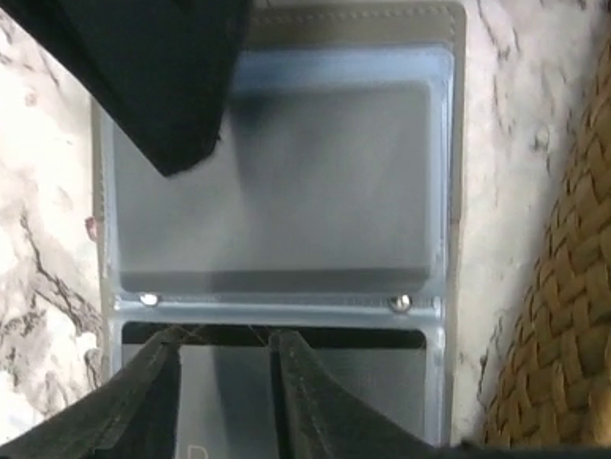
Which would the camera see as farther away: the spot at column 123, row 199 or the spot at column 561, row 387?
It's the spot at column 123, row 199.
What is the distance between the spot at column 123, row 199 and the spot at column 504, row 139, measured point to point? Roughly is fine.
Somewhere around 110 mm.
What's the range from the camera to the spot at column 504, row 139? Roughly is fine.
The camera is 175 mm from the spot at column 504, row 139.
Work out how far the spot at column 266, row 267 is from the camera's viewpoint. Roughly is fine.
Roughly 174 mm from the viewpoint.
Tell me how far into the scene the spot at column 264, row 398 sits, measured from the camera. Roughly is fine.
173 mm from the camera.
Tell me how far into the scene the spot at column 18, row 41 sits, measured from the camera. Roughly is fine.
About 182 mm.
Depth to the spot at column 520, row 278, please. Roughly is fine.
Estimated at 178 mm.
